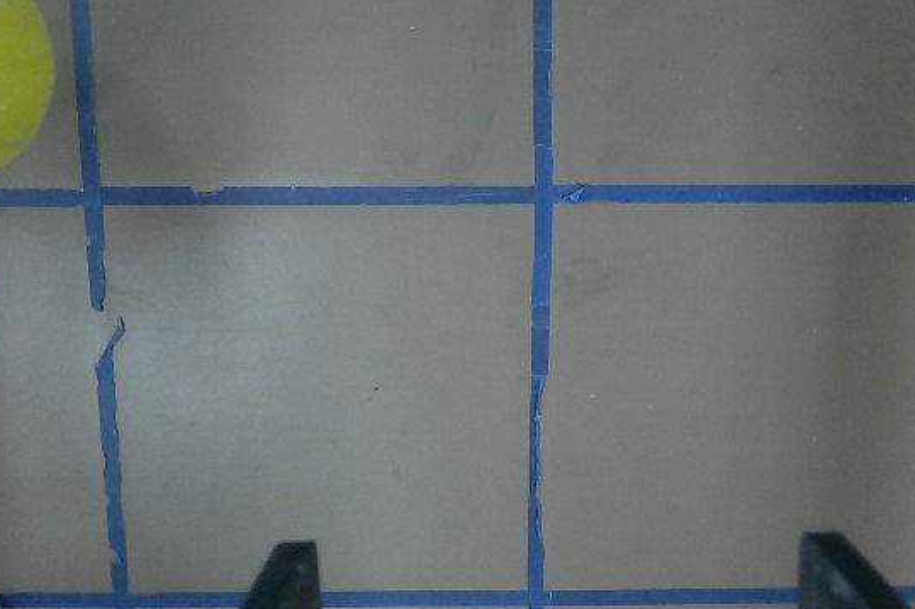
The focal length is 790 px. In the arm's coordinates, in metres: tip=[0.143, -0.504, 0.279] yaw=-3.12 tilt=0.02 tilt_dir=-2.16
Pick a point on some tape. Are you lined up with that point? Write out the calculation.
Tape: pixel (4, 61)
Spot straight below the gripper: (511, 326)
Error right in the image ≈ -0.223 m
Error up in the image ≈ 0.136 m
Image right, in the arm's axes = (cos(yaw), sin(yaw)) = (cos(-3.12), sin(-3.12)) = (-1.000, -0.022)
Image up, in the arm's axes = (-sin(yaw), cos(yaw)) = (0.022, -1.000)
Move = error right × image right + error up × image up = -0.223 × (-1.000, -0.022) + 0.136 × (0.022, -1.000) = (0.226, -0.131) m
Target = tip + move = (0.143, -0.504) + (0.226, -0.131) = (0.369, -0.635) m
Distance to move = √(0.226² + (-0.131)²) = 0.261 m
Lined up (within 0.02 m)? 0.261 ≥ 0.02, so no
